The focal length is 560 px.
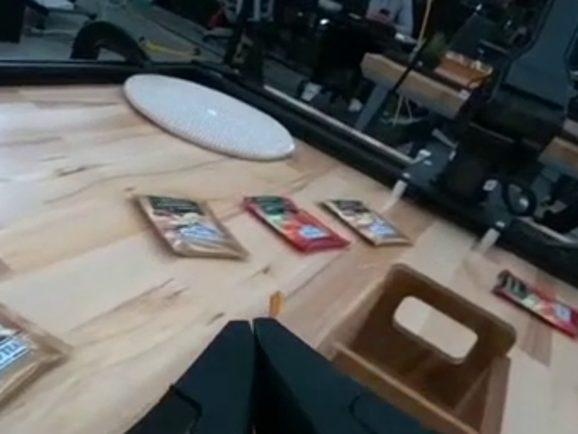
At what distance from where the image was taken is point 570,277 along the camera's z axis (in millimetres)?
612

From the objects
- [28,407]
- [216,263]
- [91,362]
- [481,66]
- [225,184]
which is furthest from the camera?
[481,66]

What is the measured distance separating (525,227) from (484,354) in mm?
388

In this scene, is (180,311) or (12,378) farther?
(180,311)

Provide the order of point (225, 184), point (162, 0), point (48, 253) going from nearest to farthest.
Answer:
1. point (48, 253)
2. point (225, 184)
3. point (162, 0)

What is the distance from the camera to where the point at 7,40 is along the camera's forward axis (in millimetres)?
3028

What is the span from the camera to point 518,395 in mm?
370

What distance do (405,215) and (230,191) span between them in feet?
0.70

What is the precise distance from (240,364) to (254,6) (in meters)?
4.32

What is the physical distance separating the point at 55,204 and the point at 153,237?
0.07 meters

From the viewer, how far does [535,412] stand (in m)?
0.36

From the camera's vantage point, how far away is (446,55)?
2324mm

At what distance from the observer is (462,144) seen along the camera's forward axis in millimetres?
637

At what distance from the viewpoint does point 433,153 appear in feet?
2.58

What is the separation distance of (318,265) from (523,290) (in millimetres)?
219

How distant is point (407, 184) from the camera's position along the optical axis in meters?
0.64

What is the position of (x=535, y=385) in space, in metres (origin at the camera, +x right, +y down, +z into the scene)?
(0.163, 0.113, 0.392)

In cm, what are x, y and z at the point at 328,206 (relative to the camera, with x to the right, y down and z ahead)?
(3.4, -0.9, 52.5)

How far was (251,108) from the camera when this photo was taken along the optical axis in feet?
2.31

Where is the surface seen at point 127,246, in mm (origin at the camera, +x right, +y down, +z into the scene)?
(-99, 18, 331)

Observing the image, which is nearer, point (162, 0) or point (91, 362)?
point (91, 362)

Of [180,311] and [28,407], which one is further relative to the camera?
[180,311]

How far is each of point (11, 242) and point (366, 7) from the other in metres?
4.03
